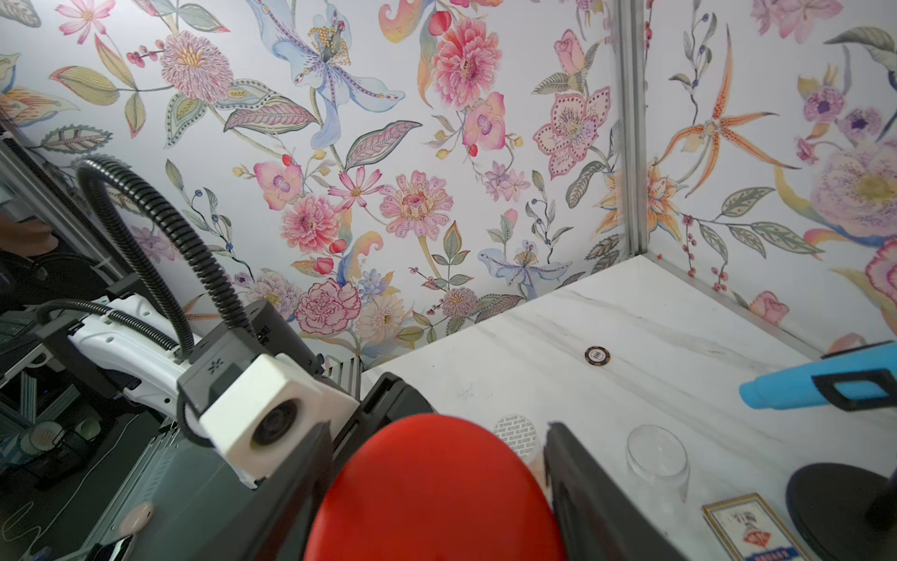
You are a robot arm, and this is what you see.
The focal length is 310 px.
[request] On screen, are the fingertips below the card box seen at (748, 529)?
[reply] No
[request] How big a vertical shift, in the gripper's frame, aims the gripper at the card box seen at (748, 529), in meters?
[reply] Down by 0.283 metres
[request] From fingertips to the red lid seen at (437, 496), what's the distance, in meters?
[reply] About 0.015 metres
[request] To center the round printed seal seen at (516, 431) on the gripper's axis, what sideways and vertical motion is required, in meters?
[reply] Right by 0.094 metres, then down by 0.249 metres
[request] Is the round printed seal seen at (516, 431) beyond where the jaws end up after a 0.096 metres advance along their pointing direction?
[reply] Yes
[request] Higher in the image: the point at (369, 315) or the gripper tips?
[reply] The point at (369, 315)
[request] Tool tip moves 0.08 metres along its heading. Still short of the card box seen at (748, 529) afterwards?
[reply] Yes
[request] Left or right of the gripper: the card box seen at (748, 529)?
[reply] Right
